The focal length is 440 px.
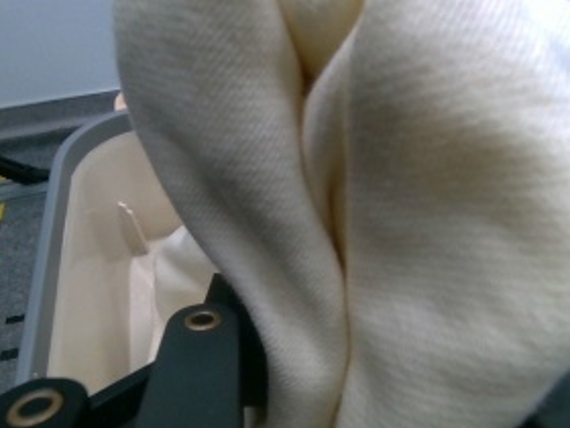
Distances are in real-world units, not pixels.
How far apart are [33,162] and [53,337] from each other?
4.366ft

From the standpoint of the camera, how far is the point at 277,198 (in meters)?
0.067

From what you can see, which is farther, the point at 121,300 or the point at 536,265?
the point at 121,300

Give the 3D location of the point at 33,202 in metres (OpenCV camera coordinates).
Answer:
(-0.701, -0.031, 1.228)

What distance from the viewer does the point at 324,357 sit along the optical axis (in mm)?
73

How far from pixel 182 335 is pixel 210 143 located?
33mm

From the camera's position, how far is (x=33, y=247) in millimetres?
1121

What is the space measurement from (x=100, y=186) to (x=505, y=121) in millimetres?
213

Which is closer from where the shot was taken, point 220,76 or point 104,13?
point 220,76

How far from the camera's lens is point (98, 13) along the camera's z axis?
1238mm

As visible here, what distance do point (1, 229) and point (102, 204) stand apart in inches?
45.16

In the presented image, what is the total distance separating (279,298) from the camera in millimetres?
74

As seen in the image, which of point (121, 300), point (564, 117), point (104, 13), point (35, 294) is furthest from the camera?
point (104, 13)

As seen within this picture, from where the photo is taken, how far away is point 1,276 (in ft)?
3.504

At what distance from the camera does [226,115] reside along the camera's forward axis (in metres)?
0.063

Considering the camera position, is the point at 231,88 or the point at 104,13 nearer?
the point at 231,88

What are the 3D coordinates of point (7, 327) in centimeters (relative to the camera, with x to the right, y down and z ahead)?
(-62.1, 25.3, 97.6)

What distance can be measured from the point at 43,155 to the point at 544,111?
1.466m

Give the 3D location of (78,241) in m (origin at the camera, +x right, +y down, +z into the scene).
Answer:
(-0.090, 0.012, 0.191)

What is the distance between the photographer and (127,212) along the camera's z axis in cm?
24.7

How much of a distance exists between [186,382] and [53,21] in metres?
1.432

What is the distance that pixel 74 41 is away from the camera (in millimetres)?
1277

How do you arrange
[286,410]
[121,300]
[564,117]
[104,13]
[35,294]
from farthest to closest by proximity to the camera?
[104,13] > [121,300] > [35,294] > [286,410] > [564,117]
